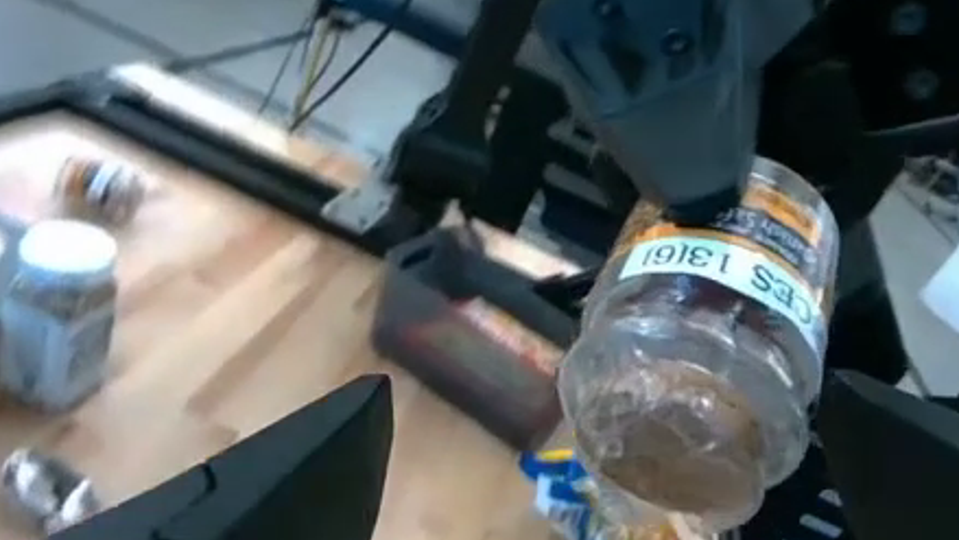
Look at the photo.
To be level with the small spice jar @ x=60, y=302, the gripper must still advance 259 mm.
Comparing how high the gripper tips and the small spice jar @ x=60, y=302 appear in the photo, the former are lower.
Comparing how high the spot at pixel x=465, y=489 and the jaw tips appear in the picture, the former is lower.
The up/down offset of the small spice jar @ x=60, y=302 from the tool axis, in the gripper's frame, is 88 mm down.
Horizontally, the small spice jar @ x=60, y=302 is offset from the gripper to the left.
